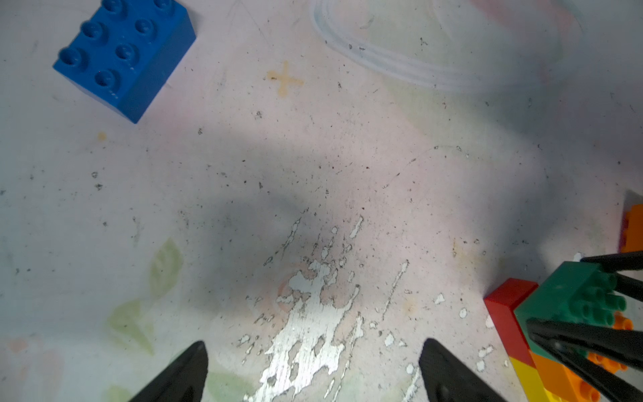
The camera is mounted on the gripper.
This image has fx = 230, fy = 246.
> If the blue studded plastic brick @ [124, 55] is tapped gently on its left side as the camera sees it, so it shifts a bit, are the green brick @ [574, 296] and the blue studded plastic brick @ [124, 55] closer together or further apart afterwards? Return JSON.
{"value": "closer together"}
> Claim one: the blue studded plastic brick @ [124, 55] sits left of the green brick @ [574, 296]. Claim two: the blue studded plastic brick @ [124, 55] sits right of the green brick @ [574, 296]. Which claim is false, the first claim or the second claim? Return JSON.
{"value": "the second claim"}
